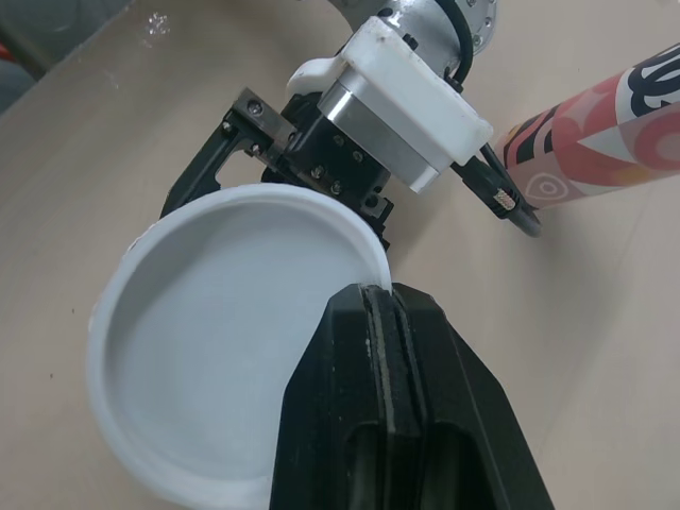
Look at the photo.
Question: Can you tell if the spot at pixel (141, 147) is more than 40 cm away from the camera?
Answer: no

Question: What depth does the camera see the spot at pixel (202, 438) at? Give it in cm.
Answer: about 9.2 cm

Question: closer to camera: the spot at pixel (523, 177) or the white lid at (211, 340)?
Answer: the white lid at (211, 340)

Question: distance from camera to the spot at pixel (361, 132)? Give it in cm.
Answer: about 12.3 cm

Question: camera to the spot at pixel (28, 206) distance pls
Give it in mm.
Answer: about 184 mm

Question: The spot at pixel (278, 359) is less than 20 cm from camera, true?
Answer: yes

